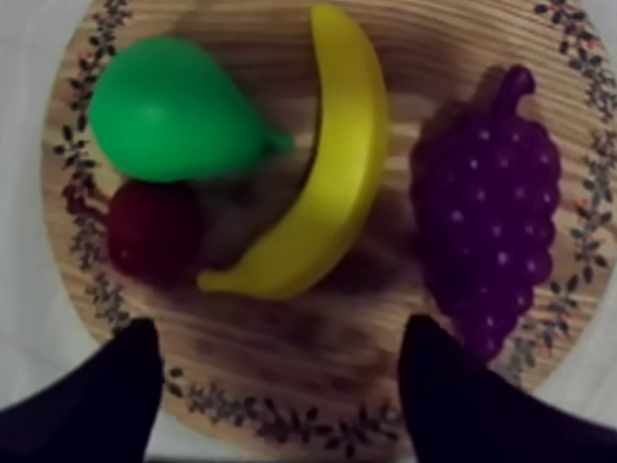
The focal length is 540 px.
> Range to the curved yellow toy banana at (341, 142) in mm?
222 millimeters
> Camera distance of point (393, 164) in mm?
255 millimeters
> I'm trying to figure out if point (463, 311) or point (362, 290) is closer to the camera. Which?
point (463, 311)
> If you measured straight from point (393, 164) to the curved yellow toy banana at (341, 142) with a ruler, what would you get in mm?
43 millimeters
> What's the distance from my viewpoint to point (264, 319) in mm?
265 millimeters
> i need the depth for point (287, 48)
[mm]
254 millimeters
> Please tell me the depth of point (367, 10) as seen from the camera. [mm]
247 millimeters
